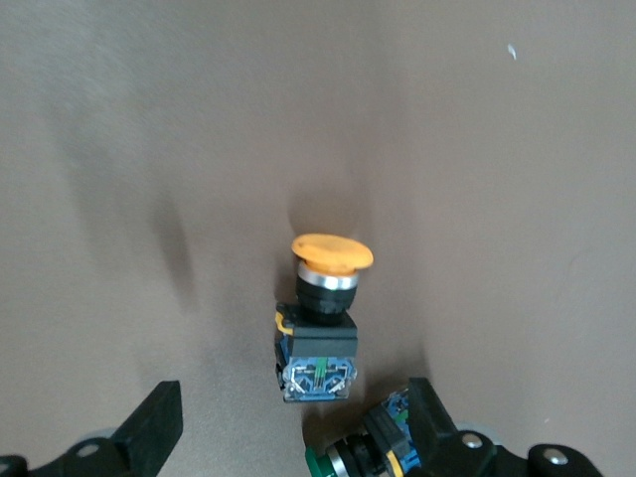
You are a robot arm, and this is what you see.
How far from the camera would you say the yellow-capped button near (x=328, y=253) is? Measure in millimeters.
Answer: 174 mm
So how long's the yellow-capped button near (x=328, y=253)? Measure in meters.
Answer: 0.037 m
